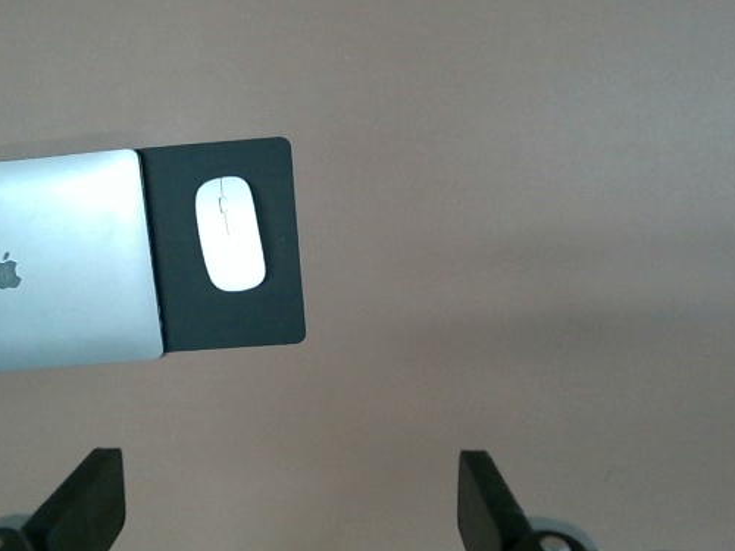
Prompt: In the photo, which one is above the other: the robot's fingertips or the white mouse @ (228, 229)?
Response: the white mouse @ (228, 229)

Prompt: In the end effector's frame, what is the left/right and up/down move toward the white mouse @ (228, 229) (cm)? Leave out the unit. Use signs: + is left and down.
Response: +8.6, -6.2

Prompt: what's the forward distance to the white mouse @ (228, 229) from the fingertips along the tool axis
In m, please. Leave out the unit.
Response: 0.401

